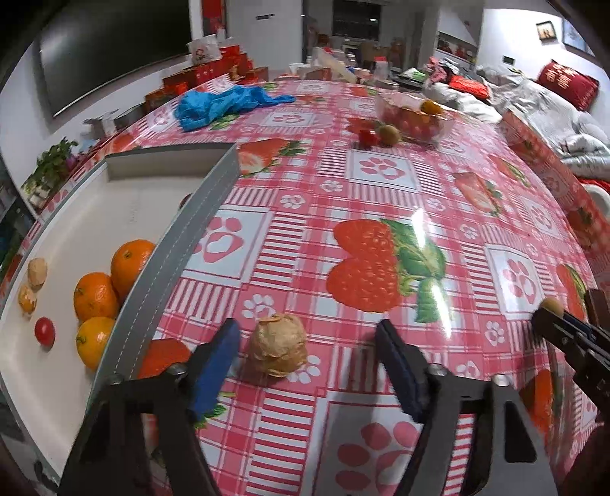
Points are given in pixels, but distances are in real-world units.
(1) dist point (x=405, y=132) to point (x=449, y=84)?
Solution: 89.3in.
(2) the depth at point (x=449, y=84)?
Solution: 57.3in.
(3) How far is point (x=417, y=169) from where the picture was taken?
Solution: 8.9in.
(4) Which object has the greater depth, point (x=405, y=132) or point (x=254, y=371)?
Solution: Point (x=405, y=132).
